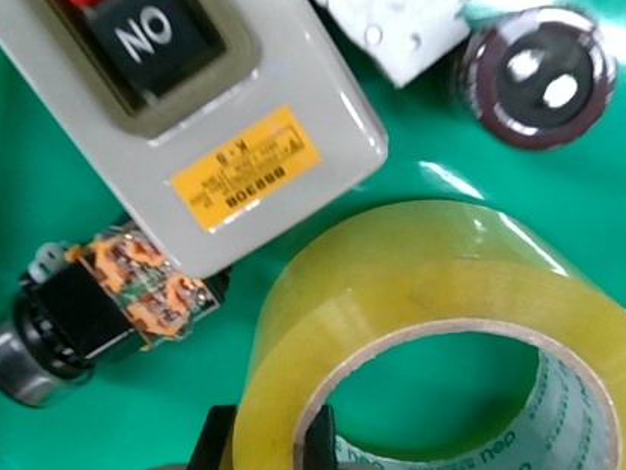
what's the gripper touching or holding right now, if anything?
it looks like the dark gripper fingers are around the near edge of the roll of tape, though i can't tell if they're actually gripping it.

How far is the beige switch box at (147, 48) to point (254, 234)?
About 0.044 m.

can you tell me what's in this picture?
a roll of yellowish clear tape, a grey switch box with an orange label, a dark round component with two shiny terminals, a small part with a circuit board and a motor-like end, and a piece of whitish metal, all on a green surface.

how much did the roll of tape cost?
i can't tell its price from the photo.

